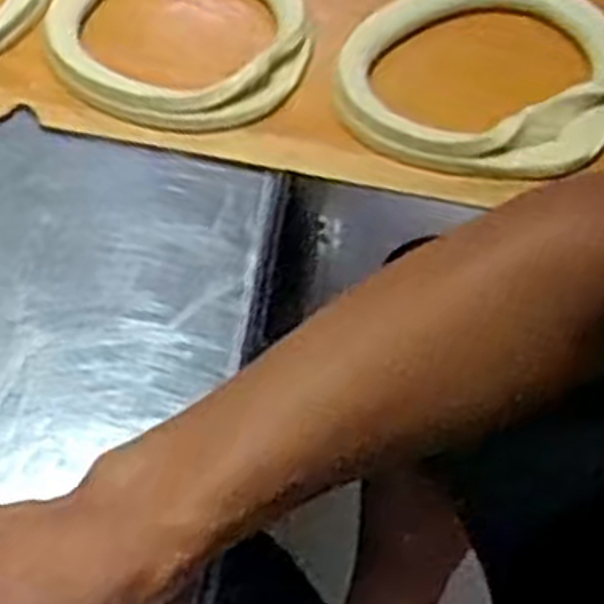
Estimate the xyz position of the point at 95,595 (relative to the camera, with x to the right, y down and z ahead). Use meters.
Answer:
(-0.076, 0.108, 0.406)

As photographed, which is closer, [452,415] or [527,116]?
[452,415]

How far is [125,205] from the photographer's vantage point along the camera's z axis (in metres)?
0.574

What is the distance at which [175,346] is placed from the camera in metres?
0.531

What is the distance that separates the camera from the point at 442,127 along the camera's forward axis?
609mm

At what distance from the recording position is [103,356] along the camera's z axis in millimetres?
526

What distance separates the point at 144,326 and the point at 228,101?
0.465 feet

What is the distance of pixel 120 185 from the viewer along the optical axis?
582 millimetres

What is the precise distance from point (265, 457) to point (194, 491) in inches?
1.20

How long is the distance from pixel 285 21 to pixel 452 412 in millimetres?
323

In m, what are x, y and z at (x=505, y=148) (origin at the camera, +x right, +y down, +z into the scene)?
(0.107, -0.082, 0.594)

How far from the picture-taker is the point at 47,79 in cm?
61.4

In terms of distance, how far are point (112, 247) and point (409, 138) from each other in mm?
167

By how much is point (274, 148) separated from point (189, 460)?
0.706 feet

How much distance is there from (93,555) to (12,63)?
0.323 m

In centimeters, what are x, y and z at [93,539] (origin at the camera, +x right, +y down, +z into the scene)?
(-7.9, 9.0, 42.1)

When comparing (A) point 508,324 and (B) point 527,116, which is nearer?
(A) point 508,324

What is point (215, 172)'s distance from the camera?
1.950 ft

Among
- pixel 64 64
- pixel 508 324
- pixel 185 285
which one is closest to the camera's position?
pixel 508 324

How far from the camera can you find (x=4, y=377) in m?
0.518

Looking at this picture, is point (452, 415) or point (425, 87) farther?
point (425, 87)

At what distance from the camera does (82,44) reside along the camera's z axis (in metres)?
0.620

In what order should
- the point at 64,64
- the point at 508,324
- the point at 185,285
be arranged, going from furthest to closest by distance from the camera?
the point at 64,64, the point at 185,285, the point at 508,324
